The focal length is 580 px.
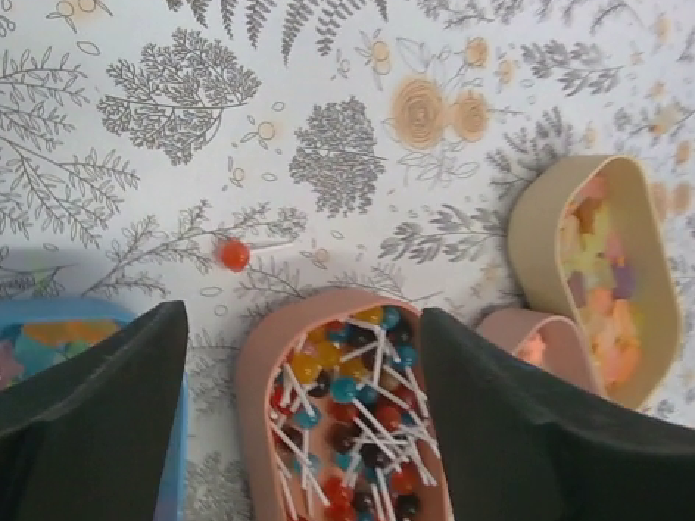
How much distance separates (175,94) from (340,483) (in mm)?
224

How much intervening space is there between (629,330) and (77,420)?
1.481ft

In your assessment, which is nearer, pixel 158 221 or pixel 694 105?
pixel 158 221

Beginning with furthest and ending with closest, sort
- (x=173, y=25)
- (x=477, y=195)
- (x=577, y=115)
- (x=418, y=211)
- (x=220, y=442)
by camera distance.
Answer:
(x=577, y=115), (x=477, y=195), (x=418, y=211), (x=220, y=442), (x=173, y=25)

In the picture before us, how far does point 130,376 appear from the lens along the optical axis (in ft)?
0.333

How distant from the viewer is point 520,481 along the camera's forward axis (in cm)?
8.3

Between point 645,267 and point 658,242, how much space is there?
2.5 centimetres

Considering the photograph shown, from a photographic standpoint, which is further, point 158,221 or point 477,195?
point 477,195

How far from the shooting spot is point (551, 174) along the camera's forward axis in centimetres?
38.0

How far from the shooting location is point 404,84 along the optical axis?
0.323m

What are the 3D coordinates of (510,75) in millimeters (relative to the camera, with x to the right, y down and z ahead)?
(102, -117, 369)

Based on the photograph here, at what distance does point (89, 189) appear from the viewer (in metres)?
0.237

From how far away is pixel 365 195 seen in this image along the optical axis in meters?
0.319

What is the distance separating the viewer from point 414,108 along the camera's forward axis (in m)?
0.329

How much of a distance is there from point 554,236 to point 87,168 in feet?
0.848

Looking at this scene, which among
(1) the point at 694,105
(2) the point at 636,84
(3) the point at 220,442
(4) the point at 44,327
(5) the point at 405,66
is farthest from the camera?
(1) the point at 694,105

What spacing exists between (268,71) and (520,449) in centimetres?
23.4

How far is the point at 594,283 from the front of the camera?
0.424m

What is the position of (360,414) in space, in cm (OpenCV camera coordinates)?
(0.6, 8.3, 31.6)

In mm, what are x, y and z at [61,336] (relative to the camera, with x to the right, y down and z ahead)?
(-116, 31, 227)

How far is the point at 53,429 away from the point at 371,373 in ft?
0.819

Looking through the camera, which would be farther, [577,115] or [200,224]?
[577,115]

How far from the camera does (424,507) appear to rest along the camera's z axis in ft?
1.125
